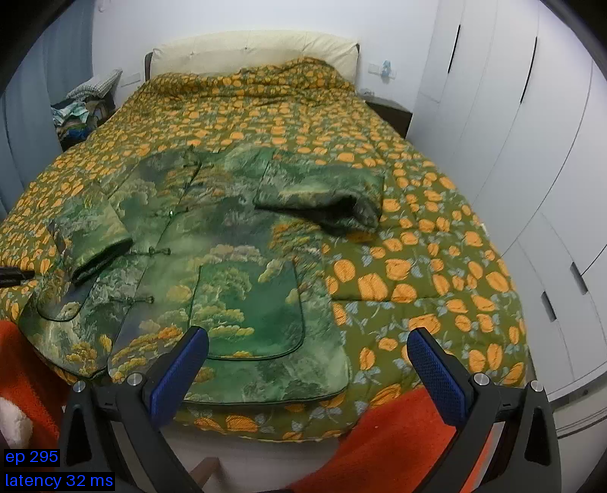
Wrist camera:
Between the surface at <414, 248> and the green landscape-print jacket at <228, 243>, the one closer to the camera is the green landscape-print jacket at <228, 243>.
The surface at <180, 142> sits 60.6 cm from the camera.
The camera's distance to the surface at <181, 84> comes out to 99.9 cm.
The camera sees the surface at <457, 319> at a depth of 28.8 cm.
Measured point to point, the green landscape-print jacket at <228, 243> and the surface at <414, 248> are 30.3 cm apart.
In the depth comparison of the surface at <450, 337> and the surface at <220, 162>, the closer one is the surface at <450, 337>.
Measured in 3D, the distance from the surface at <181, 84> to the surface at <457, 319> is 171.7 cm.
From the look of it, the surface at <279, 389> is 19.7 cm from the camera.
